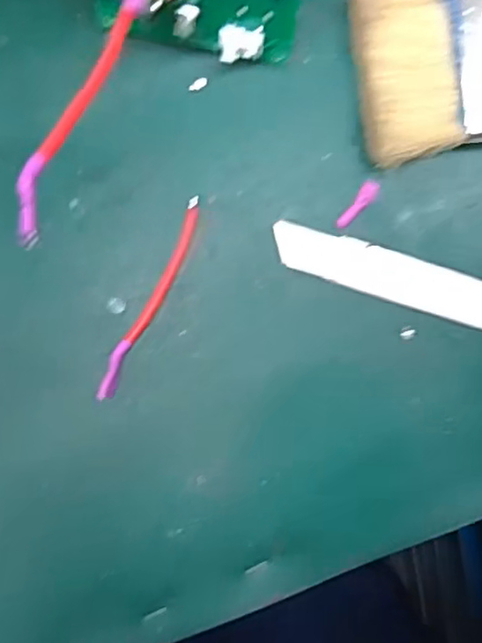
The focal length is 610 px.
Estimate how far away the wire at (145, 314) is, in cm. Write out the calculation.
Opposite edges: (199, 206), (100, 401)
True size ≈ 9.9 cm
Size in pixels = √((199 - 100)² + (401 - 206)²) = 219 px
Distance = focal length · true size / size in pixels = 610 · 9.9 / 219 = 27.6 cm
